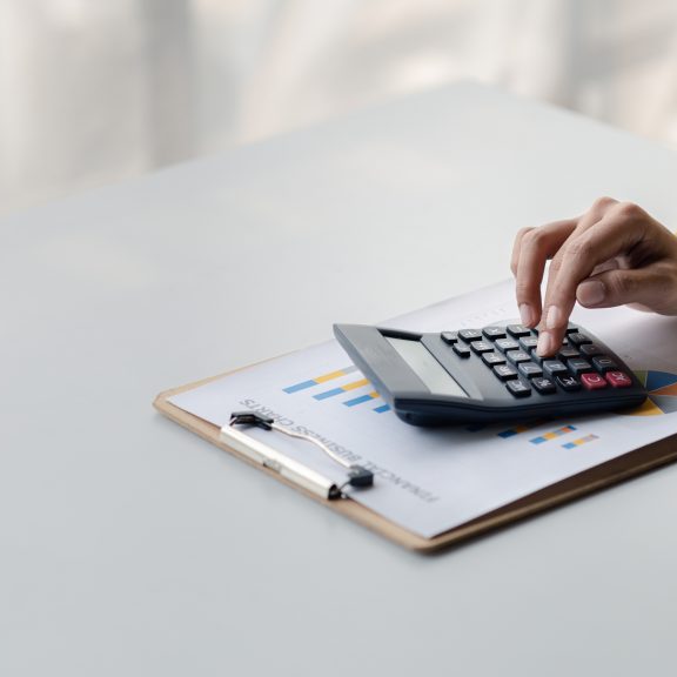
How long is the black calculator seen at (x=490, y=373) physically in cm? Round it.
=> 15
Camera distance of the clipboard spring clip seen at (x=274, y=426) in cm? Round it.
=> 103
